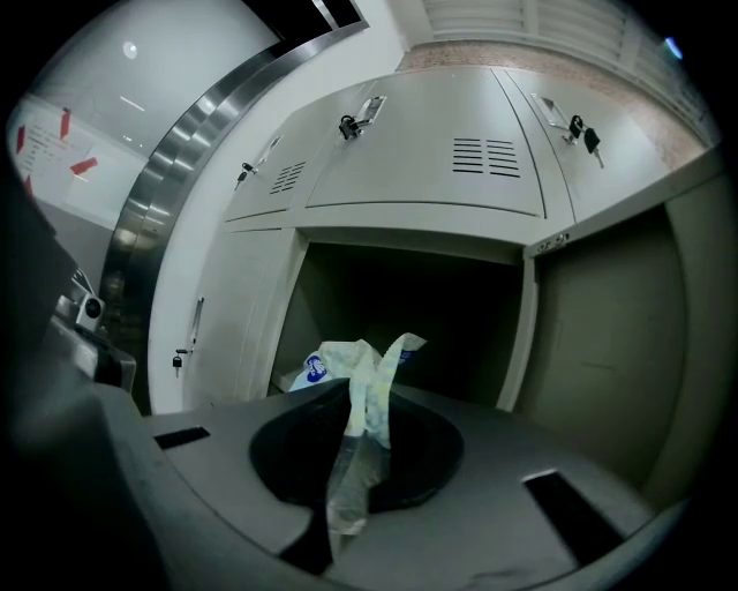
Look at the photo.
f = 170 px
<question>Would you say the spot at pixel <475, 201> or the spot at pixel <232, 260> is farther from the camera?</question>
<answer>spot at pixel <232, 260></answer>
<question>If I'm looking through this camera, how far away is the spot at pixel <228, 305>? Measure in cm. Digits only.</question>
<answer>24.0</answer>
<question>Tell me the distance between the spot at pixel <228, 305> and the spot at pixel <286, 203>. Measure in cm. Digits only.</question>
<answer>18.7</answer>
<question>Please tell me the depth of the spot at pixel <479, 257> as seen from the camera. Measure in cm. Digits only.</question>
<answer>13.7</answer>
